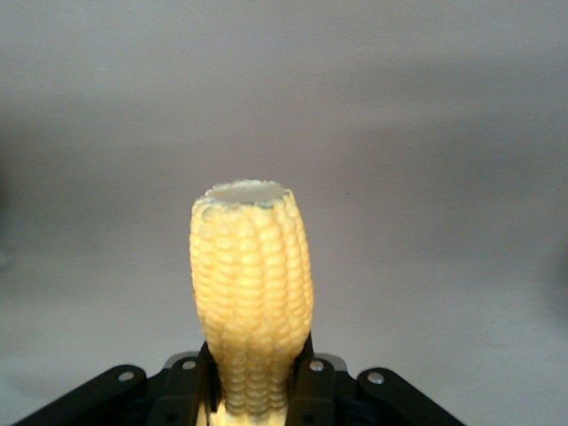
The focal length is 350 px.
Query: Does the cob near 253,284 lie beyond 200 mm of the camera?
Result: no
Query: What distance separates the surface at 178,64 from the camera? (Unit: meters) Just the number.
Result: 0.333
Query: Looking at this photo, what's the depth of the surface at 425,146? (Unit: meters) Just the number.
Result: 0.357
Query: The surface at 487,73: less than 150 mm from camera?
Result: no
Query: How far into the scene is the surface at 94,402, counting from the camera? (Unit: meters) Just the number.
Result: 0.098
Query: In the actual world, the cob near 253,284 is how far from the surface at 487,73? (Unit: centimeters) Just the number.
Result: 33.4
